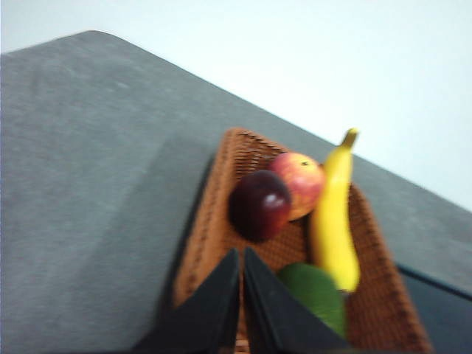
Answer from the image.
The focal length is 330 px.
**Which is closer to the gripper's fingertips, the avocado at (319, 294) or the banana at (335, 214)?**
the avocado

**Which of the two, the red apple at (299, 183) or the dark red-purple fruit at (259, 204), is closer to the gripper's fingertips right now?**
the dark red-purple fruit

